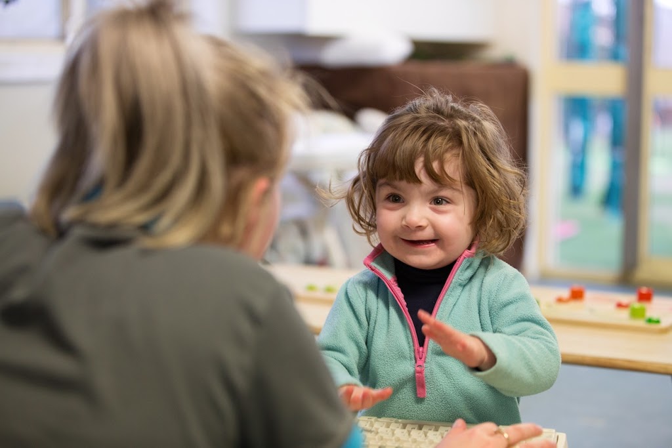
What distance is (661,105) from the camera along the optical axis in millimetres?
3805

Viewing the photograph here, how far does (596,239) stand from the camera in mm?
4410

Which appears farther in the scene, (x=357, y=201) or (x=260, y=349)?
(x=357, y=201)

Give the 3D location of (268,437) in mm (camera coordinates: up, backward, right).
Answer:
(-161, -651, -51)

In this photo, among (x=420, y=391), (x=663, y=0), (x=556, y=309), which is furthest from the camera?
(x=663, y=0)

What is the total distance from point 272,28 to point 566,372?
1.79 m

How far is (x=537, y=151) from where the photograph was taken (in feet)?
13.1

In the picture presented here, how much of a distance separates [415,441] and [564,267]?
3.30 metres

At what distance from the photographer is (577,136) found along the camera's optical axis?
13.6ft

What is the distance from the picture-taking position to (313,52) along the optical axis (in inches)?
148

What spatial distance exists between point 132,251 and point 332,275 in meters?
1.36

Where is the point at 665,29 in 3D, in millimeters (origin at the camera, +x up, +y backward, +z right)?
(848, -3756, 1431)

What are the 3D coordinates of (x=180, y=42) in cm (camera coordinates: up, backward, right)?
(14, -67, -12)

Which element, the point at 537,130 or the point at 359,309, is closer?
the point at 359,309

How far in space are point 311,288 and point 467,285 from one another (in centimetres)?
71

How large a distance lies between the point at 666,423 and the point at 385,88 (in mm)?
1713

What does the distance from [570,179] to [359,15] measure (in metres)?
1.42

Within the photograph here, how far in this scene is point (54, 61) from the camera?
2809 millimetres

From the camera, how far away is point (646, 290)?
1708 millimetres

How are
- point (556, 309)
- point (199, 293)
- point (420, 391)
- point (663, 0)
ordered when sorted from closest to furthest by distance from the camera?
point (199, 293)
point (420, 391)
point (556, 309)
point (663, 0)

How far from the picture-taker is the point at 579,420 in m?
2.43

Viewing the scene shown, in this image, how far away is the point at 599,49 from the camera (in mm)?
3918
